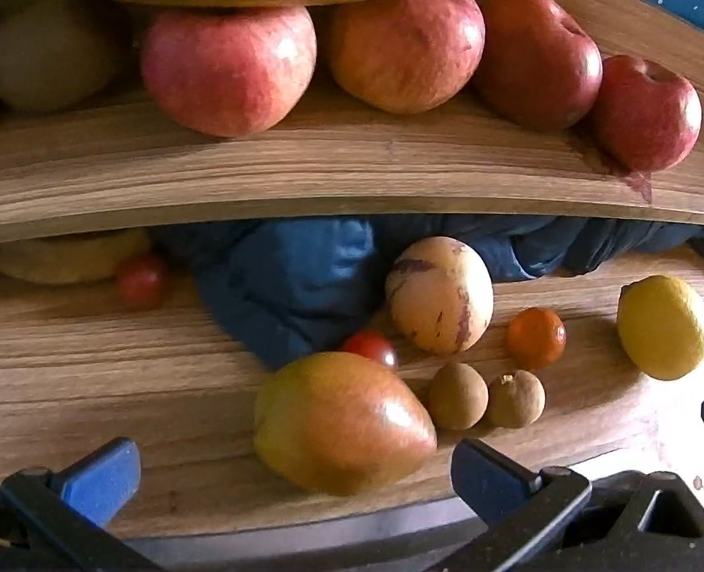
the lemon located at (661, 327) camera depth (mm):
225
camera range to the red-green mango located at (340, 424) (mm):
157
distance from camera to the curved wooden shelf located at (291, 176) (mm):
178
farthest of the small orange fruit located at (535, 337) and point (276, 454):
small orange fruit located at (535, 337)
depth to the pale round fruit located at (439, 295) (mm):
201
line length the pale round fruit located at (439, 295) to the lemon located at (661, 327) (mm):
134
